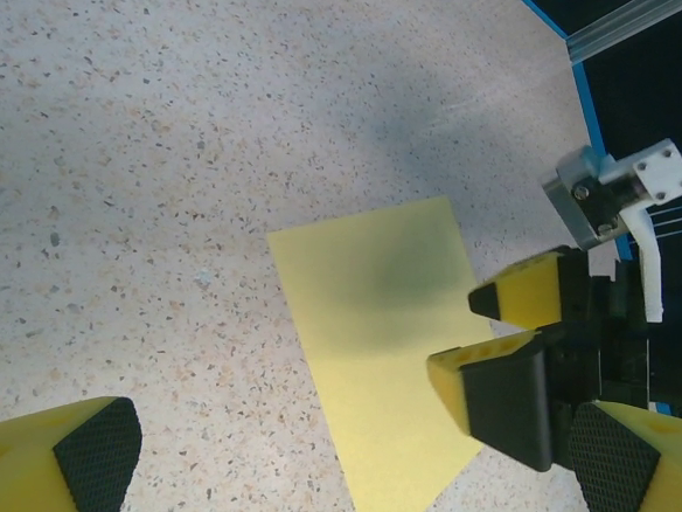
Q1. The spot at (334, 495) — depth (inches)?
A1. 9.5 inches

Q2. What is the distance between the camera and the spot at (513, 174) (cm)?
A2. 48.0 centimetres

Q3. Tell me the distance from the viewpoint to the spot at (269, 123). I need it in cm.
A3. 27.1 centimetres

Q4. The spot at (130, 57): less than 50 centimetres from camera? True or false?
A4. True

